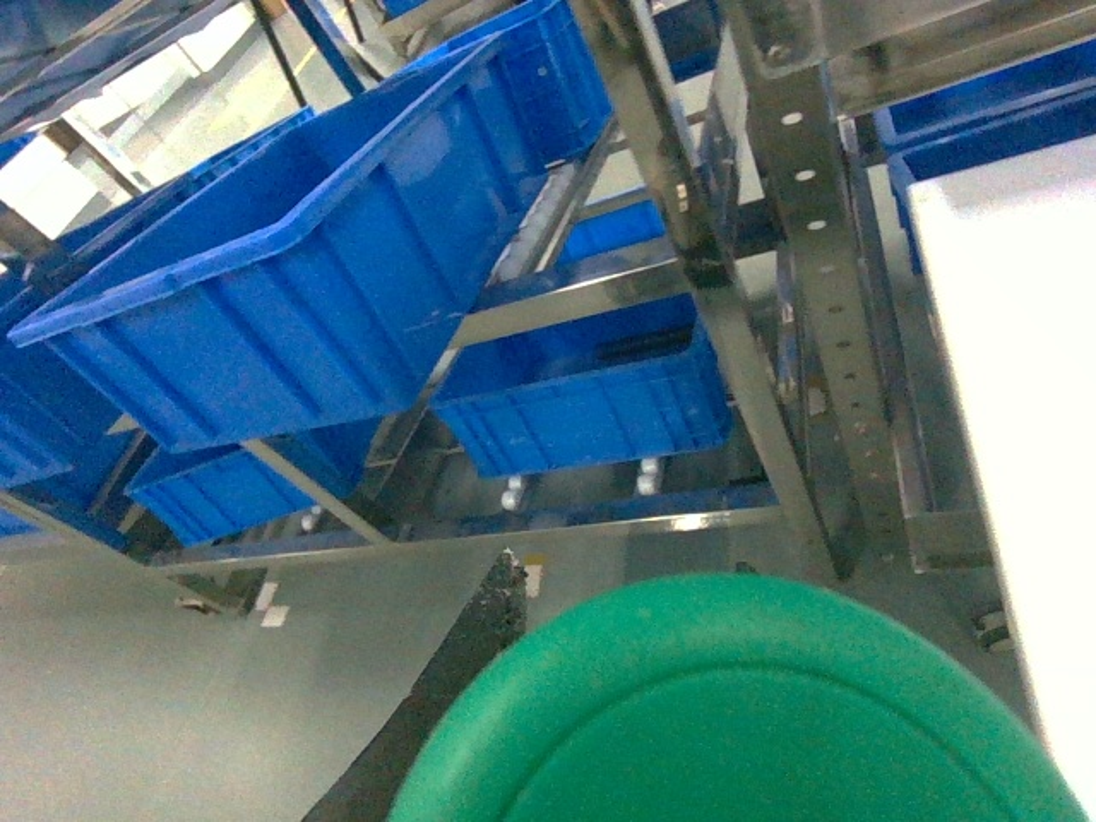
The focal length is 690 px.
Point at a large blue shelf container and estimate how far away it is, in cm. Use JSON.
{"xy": [295, 300], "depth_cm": 49.7}
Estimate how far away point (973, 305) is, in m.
0.359
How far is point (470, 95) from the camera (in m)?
0.706
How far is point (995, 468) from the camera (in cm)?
30.5
